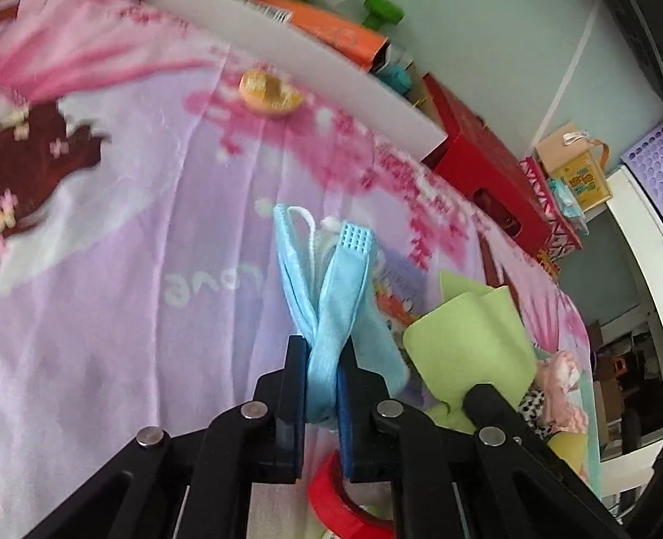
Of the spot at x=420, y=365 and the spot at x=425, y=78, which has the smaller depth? the spot at x=420, y=365
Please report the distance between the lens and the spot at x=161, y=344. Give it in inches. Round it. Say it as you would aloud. five inches
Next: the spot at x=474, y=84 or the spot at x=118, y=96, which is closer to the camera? the spot at x=118, y=96
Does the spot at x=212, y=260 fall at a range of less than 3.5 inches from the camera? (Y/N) N
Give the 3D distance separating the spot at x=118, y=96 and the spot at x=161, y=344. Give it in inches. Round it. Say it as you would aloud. six inches
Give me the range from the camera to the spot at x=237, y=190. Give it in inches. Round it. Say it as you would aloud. seven inches
